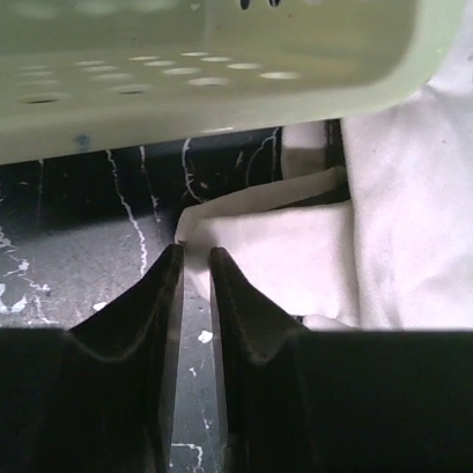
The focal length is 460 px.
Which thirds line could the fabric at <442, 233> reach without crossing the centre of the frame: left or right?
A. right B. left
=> A. right
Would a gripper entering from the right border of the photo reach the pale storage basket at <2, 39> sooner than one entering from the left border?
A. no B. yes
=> A. no
